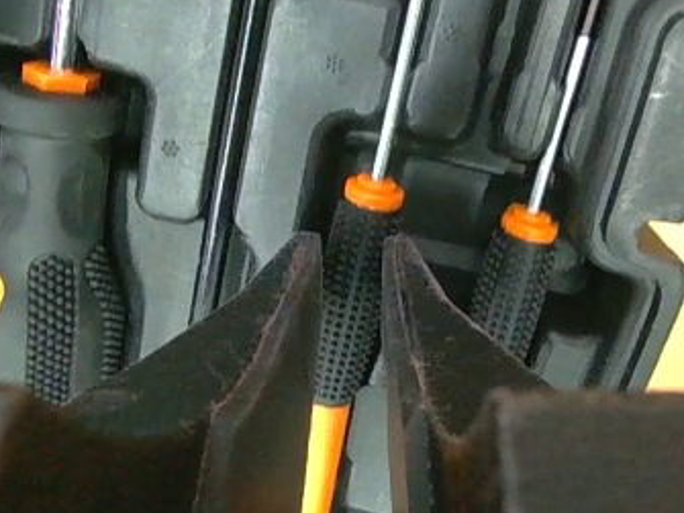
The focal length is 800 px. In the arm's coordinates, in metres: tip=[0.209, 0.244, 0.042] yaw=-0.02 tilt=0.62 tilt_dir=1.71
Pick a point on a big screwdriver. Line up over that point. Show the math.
Big screwdriver: pixel (47, 309)
Going straight down, the gripper lands at: (350, 255)
Error right in the image ≈ -0.060 m
Error up in the image ≈ -0.013 m
Image right, in the arm's axes = (cos(yaw), sin(yaw)) = (cos(-0.02), sin(-0.02)) = (1.000, -0.020)
Image up, in the arm's axes = (-sin(yaw), cos(yaw)) = (0.020, 1.000)
Move = error right × image right + error up × image up = -0.060 × (1.000, -0.020) + (-0.013) × (0.020, 1.000) = (-0.060, -0.012) m
Goal = tip + move = (0.209, 0.244) + (-0.060, -0.012) = (0.149, 0.232) m
Distance to move = √((-0.060)² + (-0.012)²) = 0.061 m
Lined up before the move (within 0.02 m)? 0.061 ≥ 0.02, so no
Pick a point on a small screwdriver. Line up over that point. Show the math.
Small screwdriver: pixel (505, 301)
Going straight down, the gripper lands at: (350, 255)
Error right in the image ≈ 0.029 m
Error up in the image ≈ -0.009 m
Image right, in the arm's axes = (cos(yaw), sin(yaw)) = (cos(-0.02), sin(-0.02)) = (1.000, -0.020)
Image up, in the arm's axes = (-sin(yaw), cos(yaw)) = (0.020, 1.000)
Move = error right × image right + error up × image up = 0.029 × (1.000, -0.020) + (-0.009) × (0.020, 1.000) = (0.029, -0.010) m
Goal = tip + move = (0.209, 0.244) + (0.029, -0.010) = (0.238, 0.234) m
Distance to move = √(0.029² + (-0.010)²) = 0.031 m
Lined up before the move (within 0.02 m)? 0.031 ≥ 0.02, so no
